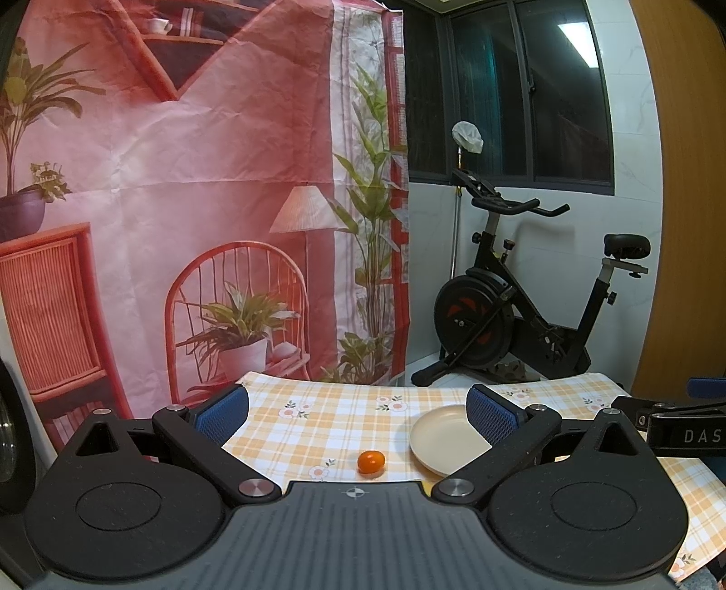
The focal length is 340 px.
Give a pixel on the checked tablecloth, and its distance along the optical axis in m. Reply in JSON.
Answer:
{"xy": [326, 421], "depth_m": 0.598}

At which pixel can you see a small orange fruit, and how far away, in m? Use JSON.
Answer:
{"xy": [371, 461], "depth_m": 0.457}

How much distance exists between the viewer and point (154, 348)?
2.026 ft

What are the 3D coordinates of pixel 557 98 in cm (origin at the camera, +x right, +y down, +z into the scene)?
(105.9, -109.7, 129.1)

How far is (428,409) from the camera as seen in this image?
624 millimetres

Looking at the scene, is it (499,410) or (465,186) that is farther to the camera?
(465,186)

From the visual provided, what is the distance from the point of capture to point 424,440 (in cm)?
52.4

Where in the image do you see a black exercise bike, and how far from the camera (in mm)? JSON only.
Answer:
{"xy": [521, 308], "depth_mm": 1372}

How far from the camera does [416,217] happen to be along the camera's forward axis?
5.465ft

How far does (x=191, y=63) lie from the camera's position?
0.524m

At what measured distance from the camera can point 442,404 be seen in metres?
0.642

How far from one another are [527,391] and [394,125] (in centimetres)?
94.4

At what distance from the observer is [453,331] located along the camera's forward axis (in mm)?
1687

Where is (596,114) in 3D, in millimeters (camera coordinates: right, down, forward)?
(1175, -940, 1136)

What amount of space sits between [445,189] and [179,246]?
5.000 ft

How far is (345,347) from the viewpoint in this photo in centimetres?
108.6

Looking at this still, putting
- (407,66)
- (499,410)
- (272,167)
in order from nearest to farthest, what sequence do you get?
(499,410), (272,167), (407,66)

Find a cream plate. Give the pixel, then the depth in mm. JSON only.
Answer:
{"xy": [437, 442], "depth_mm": 519}

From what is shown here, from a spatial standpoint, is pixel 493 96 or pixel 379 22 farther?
pixel 493 96

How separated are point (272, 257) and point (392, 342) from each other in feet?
2.022

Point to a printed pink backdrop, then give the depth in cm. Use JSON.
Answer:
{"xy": [204, 181], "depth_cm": 63.5}

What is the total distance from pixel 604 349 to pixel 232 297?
158.0cm
